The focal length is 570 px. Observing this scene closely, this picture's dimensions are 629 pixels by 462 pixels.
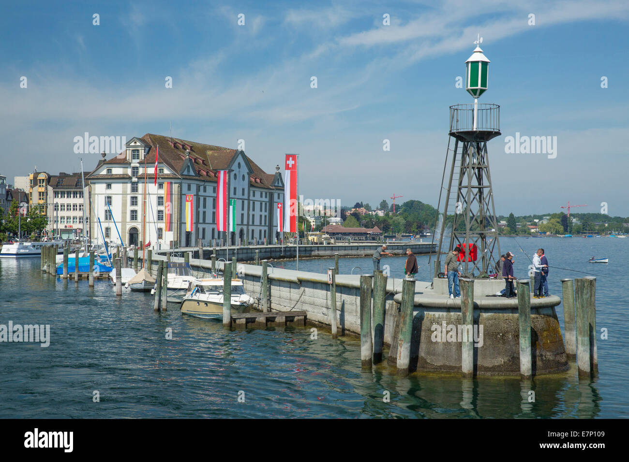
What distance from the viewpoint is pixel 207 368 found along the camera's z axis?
796 inches

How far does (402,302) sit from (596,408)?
6048mm

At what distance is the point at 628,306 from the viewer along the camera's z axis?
37.9 m

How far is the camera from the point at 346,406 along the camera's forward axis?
15805 mm

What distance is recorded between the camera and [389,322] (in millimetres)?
20453

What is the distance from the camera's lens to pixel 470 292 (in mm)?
16938

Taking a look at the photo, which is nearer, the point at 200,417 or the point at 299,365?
the point at 200,417

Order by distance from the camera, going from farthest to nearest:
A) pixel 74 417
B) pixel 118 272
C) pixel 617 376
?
pixel 118 272, pixel 617 376, pixel 74 417

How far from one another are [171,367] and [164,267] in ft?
43.6

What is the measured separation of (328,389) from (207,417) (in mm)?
4034

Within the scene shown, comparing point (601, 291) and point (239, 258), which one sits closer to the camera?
point (601, 291)

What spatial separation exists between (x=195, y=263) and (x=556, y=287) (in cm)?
3044

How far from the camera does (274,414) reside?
1522cm

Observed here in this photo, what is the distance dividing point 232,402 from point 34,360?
9.50 meters

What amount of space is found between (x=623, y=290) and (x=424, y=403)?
40.6 meters

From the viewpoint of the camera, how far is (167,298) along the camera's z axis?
1471 inches

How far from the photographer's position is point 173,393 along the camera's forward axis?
17.2 meters

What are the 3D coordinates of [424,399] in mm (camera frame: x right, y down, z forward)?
(3088, 4744, 15875)

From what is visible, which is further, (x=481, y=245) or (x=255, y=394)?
(x=481, y=245)

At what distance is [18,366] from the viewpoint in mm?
20297

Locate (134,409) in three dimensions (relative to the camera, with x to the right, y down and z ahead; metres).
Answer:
(-5.01, 4.96, 15.74)

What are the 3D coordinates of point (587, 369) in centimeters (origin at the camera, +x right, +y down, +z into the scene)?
(851, 432, 1766)

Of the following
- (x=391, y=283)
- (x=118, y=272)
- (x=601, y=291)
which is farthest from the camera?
(x=601, y=291)
